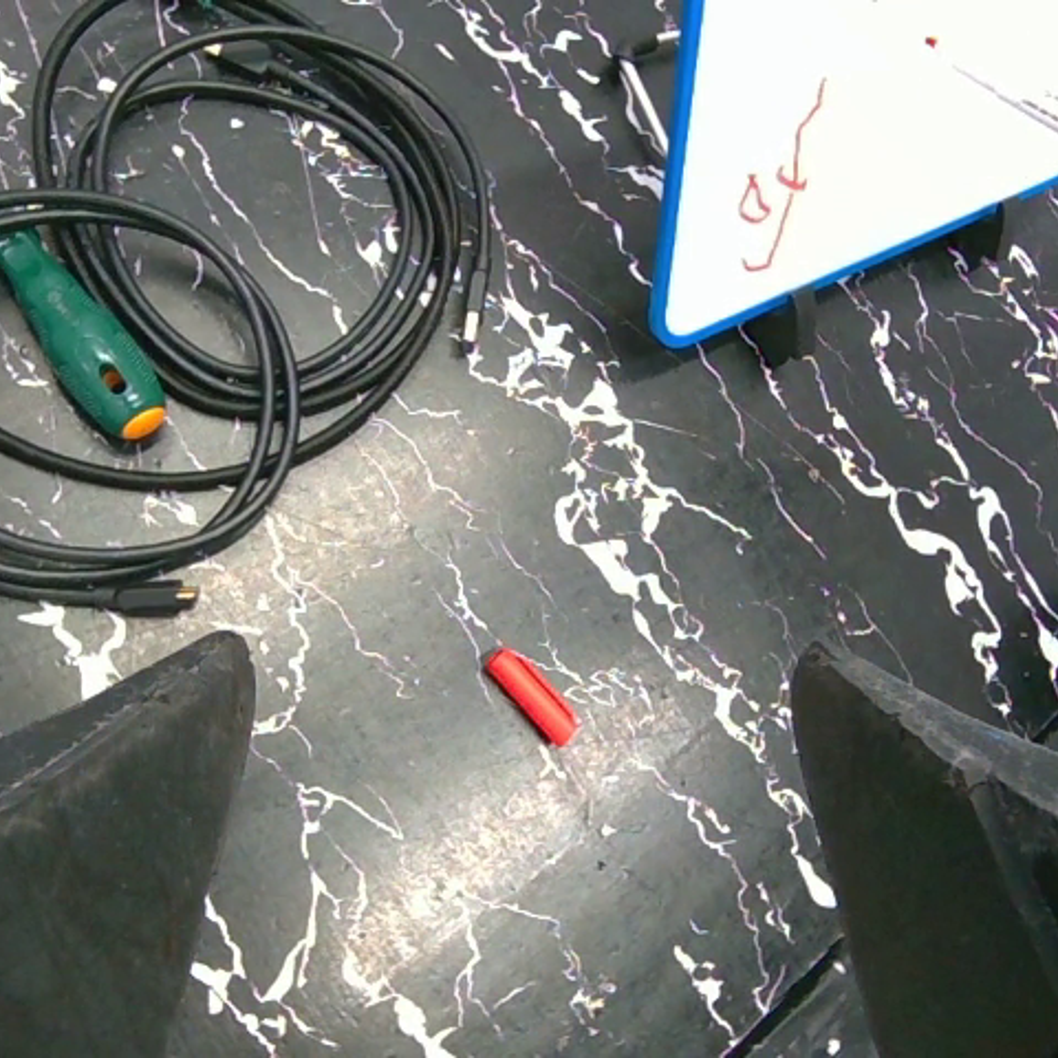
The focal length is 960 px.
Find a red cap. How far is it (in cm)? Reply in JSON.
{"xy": [532, 695], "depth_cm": 35.9}
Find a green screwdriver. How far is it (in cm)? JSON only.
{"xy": [67, 331], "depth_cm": 31.8}
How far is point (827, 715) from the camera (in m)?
0.132
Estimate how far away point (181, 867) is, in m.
0.120
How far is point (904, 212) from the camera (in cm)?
43.6
